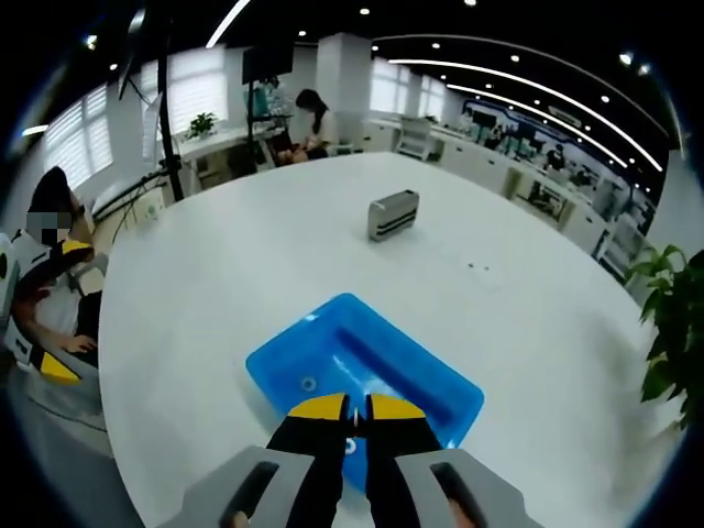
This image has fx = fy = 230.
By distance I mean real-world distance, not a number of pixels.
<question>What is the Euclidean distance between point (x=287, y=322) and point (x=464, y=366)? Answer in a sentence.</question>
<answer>It's about 212 millimetres.</answer>
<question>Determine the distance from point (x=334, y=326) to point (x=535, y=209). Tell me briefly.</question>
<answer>Close to 4477 millimetres.</answer>
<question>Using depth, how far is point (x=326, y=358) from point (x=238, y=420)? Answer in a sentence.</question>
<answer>It's about 114 millimetres.</answer>
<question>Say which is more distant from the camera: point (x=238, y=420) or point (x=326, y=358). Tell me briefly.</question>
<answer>Point (x=326, y=358), I'd say.</answer>
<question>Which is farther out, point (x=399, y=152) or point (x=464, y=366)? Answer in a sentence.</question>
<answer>I think point (x=399, y=152).</answer>
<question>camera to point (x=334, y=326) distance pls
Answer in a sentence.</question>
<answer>That's 242 millimetres.</answer>
